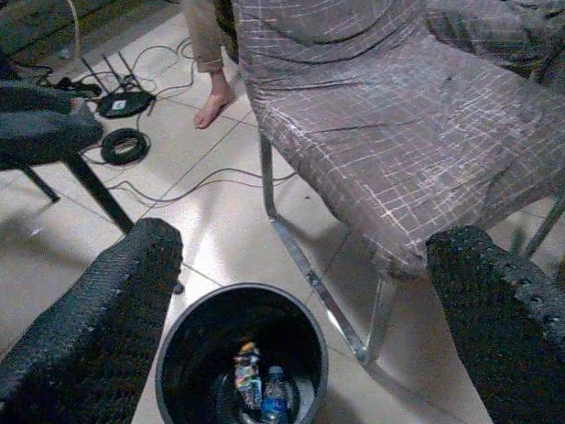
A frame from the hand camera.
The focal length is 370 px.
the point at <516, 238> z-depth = 82 centimeters
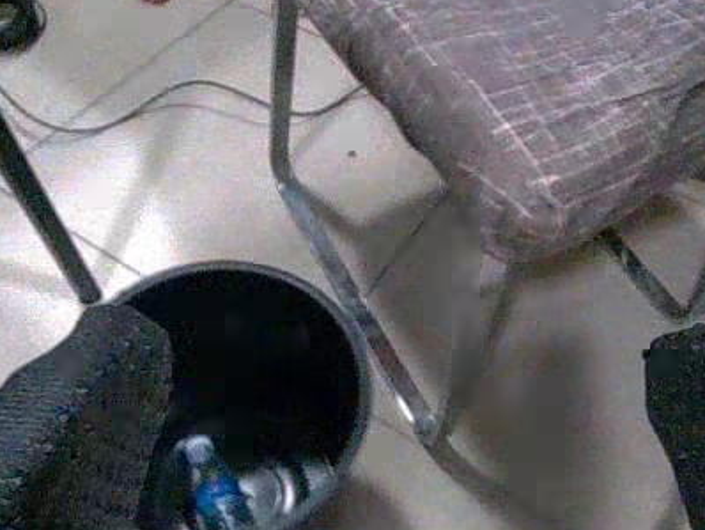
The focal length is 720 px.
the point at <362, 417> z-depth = 51 centimeters
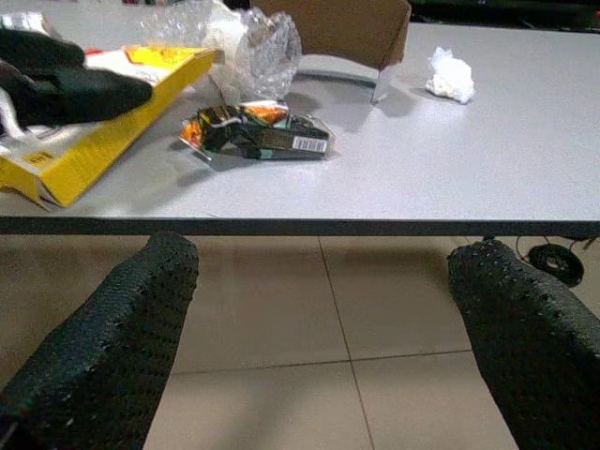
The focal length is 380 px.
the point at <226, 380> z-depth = 83 centimeters
